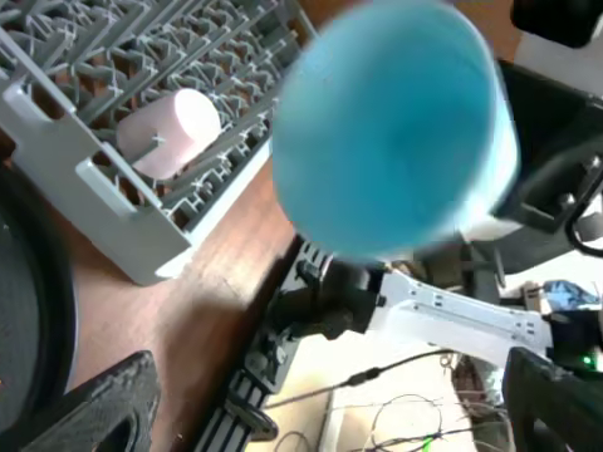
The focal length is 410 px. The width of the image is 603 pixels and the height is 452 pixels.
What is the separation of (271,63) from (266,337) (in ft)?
1.514

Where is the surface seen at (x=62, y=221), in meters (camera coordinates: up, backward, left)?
(0.004, -0.392, 0.220)

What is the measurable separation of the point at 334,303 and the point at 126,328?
0.215 meters

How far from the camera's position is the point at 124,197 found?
0.367 m

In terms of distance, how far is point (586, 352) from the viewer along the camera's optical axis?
0.404 meters

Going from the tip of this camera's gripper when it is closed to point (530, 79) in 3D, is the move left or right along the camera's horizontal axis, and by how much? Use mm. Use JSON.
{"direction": "right", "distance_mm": 102}

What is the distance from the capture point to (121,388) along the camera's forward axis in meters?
0.082

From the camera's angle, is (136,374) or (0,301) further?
(0,301)

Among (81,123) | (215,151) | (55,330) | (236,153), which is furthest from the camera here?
(236,153)

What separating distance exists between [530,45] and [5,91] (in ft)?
1.219

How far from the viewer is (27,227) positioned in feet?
1.197

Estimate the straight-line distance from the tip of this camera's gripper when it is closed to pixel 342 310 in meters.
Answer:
0.370

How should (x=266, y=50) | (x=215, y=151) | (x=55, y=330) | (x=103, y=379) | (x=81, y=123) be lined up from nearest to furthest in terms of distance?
(x=103, y=379) → (x=81, y=123) → (x=55, y=330) → (x=215, y=151) → (x=266, y=50)

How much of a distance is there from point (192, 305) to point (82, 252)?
129 mm

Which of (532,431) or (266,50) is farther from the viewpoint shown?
(266,50)

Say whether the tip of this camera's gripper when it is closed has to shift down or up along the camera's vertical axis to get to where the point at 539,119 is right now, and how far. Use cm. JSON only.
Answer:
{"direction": "up", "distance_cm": 8.5}

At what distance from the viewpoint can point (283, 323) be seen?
0.519m

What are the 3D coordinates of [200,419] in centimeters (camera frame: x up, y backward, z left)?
(-20.5, -43.8, 10.6)

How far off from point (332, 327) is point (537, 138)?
0.339m

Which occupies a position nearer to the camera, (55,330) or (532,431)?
(532,431)

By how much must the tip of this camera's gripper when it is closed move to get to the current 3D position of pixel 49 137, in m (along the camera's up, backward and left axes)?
(0.105, -0.248, 0.209)

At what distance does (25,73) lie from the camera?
323 mm

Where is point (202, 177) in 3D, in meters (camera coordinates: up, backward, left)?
(0.060, -0.514, 0.120)

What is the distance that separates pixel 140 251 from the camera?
394 mm

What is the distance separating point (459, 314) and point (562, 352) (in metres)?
0.113

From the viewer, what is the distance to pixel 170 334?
1.447 ft

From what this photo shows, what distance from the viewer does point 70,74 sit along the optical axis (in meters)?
0.424
